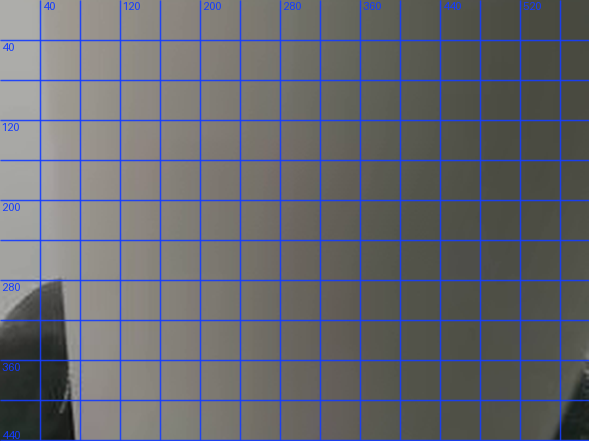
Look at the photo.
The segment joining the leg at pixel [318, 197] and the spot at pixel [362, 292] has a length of 0.7 cm.
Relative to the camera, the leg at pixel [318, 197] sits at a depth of 5.6 cm.
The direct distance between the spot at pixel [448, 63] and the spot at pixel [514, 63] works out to 0.4 cm.
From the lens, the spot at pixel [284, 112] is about 5.4 cm away.
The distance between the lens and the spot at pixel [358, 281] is 5.8 cm.
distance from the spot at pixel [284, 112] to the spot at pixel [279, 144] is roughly 0.2 cm
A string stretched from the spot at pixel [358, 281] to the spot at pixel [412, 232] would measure 0.5 cm.
